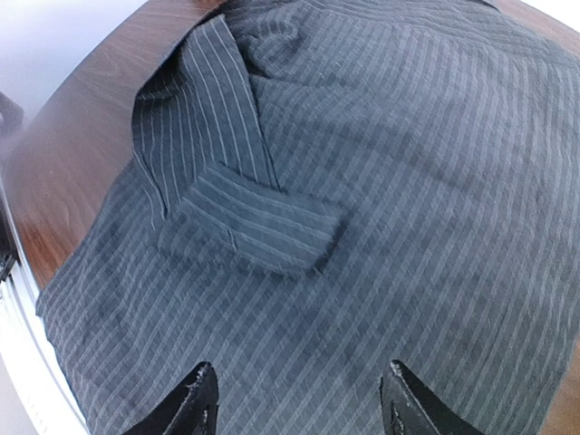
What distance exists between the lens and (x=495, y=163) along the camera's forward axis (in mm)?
211

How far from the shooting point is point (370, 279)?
8.00 inches

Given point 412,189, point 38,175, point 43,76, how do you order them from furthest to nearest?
point 43,76
point 38,175
point 412,189

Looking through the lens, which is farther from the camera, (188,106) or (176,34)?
(176,34)

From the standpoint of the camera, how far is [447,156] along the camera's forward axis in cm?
21.8

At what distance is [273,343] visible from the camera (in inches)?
7.90

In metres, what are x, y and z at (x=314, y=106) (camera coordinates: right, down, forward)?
(0.016, -0.091, 0.245)

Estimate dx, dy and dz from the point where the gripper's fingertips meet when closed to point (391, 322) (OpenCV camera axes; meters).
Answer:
(0.063, 0.017, 0.099)

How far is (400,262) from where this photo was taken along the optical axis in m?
0.203

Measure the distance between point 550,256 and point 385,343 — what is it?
0.480 feet

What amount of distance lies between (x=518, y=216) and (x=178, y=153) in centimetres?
30.1

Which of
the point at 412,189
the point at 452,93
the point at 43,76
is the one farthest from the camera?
the point at 43,76

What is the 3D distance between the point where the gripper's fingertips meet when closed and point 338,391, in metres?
0.113

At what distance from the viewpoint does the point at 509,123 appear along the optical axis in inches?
8.65

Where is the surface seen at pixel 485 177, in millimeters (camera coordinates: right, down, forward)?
(150, -30, 209)

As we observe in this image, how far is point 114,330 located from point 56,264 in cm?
13.0

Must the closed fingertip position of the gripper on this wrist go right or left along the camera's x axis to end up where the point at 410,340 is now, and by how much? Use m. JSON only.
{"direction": "right", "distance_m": 0.076}

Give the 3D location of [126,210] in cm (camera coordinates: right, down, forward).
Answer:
(-16.1, -0.5, 26.4)

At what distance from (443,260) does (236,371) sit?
16.7 centimetres

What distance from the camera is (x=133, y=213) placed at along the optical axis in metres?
0.262

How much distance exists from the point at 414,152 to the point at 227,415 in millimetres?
242

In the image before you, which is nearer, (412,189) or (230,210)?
(412,189)

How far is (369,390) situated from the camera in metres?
0.178

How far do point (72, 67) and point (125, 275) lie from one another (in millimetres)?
463

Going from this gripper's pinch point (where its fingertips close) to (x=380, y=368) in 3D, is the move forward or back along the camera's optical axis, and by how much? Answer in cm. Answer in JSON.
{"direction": "forward", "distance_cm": 9.0}

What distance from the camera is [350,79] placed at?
266mm

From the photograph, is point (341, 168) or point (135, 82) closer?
point (341, 168)
